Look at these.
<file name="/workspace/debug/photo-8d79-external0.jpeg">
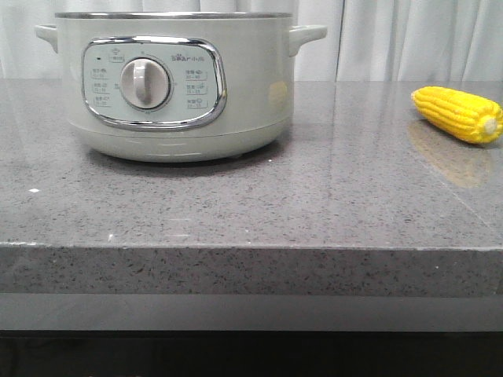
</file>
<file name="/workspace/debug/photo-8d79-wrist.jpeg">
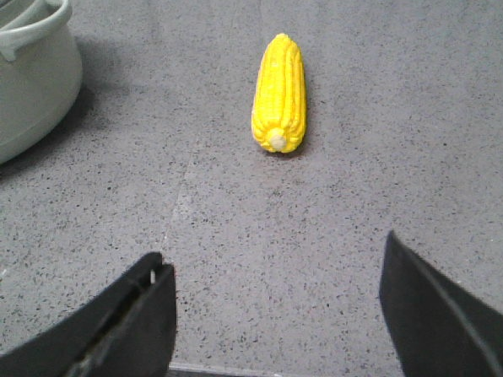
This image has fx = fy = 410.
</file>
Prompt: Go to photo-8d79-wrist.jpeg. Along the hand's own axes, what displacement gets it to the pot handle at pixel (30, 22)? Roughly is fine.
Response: Left by 8 inches, up by 2 inches, forward by 10 inches

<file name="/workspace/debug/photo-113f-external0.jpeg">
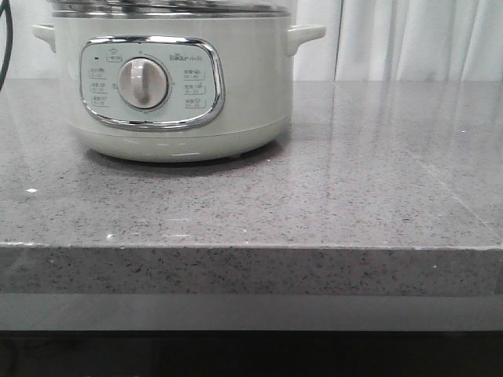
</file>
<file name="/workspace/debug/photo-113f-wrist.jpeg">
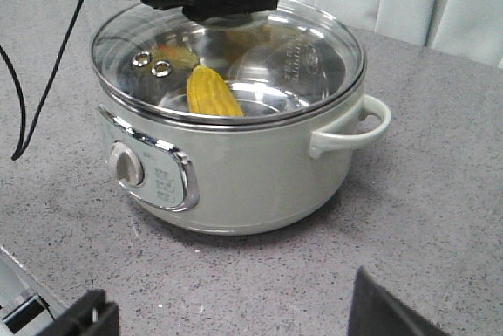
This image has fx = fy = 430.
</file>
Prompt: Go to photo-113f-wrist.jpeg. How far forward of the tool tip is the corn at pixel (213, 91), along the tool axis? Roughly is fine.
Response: 13 inches

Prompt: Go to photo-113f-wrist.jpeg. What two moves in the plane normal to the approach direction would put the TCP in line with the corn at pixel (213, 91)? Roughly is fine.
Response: Left by 1 inch, up by 1 inch

